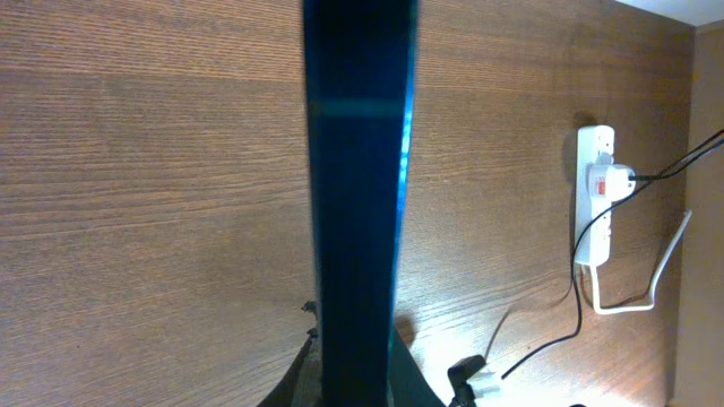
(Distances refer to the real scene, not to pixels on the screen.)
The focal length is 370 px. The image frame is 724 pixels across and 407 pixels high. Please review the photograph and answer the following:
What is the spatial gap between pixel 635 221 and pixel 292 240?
65.0 cm

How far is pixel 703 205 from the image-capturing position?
0.741m

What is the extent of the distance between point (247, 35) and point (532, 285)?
1.531 ft

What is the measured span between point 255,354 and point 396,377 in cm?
28.5

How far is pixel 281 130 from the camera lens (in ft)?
1.026

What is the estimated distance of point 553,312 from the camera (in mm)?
544

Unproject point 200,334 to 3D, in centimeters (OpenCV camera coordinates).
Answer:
(-12.9, 10.3, 29.0)

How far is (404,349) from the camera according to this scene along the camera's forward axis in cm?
7.6

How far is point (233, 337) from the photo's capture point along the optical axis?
0.304 metres

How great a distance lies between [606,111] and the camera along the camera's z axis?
0.583m

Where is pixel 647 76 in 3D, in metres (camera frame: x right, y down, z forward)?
(0.506, -0.228, 0.645)

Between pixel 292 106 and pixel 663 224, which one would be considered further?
pixel 663 224

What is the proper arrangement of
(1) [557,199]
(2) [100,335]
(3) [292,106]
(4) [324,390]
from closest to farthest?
1. (4) [324,390]
2. (2) [100,335]
3. (3) [292,106]
4. (1) [557,199]

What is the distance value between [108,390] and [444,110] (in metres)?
0.389

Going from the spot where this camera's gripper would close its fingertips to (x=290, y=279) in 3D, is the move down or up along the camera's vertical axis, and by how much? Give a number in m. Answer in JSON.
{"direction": "down", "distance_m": 0.033}

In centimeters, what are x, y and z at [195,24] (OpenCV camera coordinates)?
(-12.6, -13.5, 27.3)

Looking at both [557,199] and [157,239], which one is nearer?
[157,239]

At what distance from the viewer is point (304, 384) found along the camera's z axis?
62 millimetres

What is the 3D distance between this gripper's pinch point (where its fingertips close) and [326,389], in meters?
0.032

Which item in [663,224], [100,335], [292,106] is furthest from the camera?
[663,224]

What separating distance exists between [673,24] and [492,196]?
0.583 metres

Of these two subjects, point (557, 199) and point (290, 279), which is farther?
point (557, 199)

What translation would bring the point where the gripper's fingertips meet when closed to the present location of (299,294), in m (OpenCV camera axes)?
(-0.056, 0.048, 0.236)

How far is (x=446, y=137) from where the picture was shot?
16.11 inches

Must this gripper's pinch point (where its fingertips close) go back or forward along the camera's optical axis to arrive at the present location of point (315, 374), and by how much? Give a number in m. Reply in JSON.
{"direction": "back", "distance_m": 0.030}

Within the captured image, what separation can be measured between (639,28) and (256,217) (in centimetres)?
71.3

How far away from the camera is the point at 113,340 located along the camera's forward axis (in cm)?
26.0
